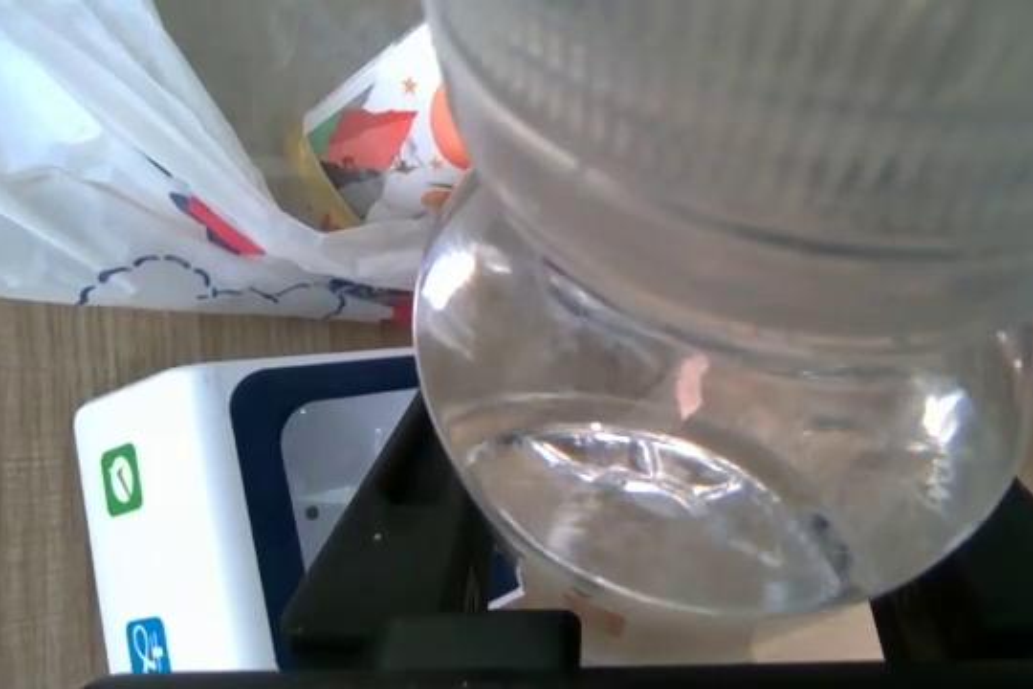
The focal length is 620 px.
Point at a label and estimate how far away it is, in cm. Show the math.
Location: (121, 477)
Opposite edges: (116, 448), (126, 514)
Apparent size = √((126 - 116)² + (514 - 448)²) = 67 px
Actual size ≈ 1.7 cm
Depth = focal length × actual size / apparent size = 620 × 1.7 / 67 = 15.7 cm
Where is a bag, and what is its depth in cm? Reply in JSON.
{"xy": [142, 222], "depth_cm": 16.3}
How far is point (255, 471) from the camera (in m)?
0.154
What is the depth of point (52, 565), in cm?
15.9
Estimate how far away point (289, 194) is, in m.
0.248
